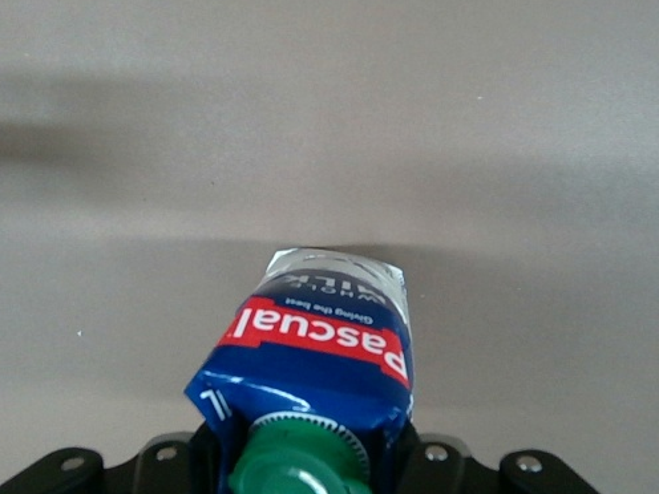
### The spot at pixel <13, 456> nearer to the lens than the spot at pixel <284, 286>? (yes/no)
No.

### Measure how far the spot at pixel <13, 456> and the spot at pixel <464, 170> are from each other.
13.1 inches.

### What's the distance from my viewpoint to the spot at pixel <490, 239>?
11.9 inches.

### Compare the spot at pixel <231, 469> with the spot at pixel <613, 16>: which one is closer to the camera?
The spot at pixel <231, 469>.

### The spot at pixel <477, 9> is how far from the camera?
11.0 inches.

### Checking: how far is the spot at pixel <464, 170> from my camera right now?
11.7 inches.

